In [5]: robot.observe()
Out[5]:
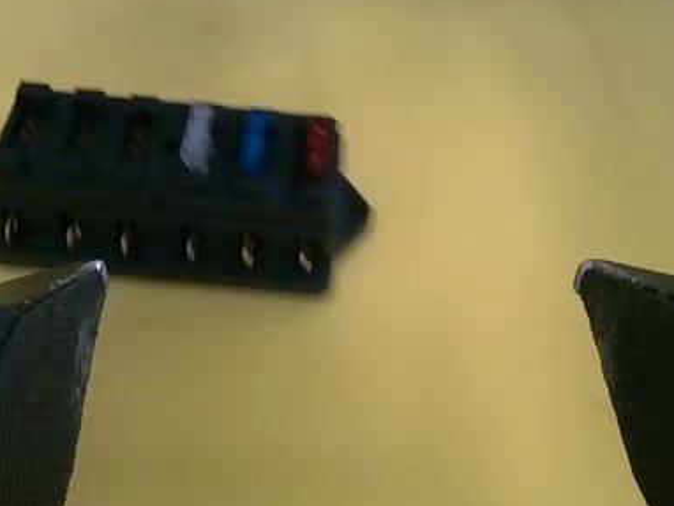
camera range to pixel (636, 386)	9 centimeters.
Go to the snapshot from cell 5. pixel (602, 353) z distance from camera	10 centimeters.
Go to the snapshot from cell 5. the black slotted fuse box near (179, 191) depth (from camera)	17 centimeters.
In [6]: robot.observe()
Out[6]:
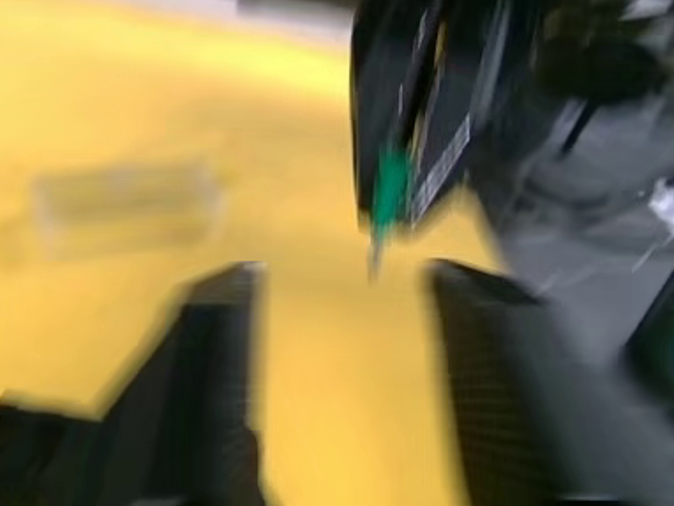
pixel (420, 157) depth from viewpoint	12 centimeters.
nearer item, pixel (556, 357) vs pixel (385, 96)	Pixel (556, 357).
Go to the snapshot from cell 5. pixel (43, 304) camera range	8 centimeters.
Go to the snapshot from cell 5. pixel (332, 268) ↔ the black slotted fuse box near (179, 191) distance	5 centimeters.
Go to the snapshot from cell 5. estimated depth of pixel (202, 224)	17 centimeters.
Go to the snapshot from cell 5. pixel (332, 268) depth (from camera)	19 centimeters.
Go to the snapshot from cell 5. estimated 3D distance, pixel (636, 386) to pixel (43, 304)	7 centimeters.
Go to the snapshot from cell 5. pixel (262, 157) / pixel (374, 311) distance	5 centimeters.
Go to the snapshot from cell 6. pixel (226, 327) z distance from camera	8 centimeters.
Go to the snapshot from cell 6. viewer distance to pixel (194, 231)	36 centimeters.
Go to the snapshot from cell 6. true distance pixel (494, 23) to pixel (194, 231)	25 centimeters.
